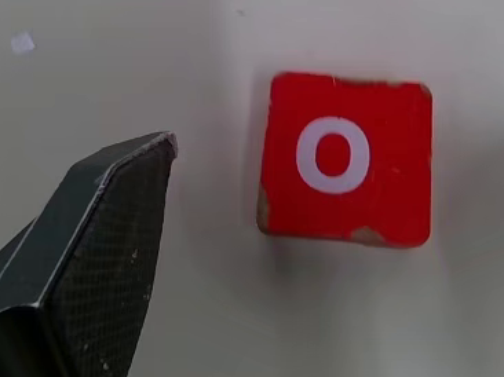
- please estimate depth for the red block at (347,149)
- about 0.104 meters
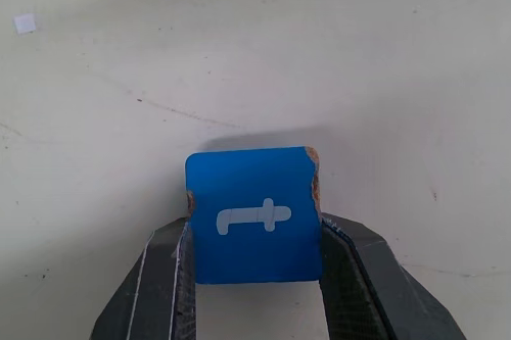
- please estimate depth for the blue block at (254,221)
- about 0.091 meters
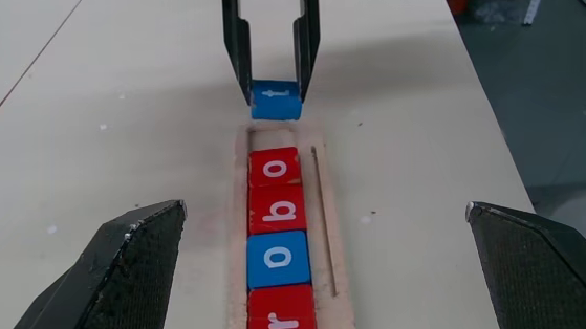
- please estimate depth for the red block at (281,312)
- about 0.191 meters
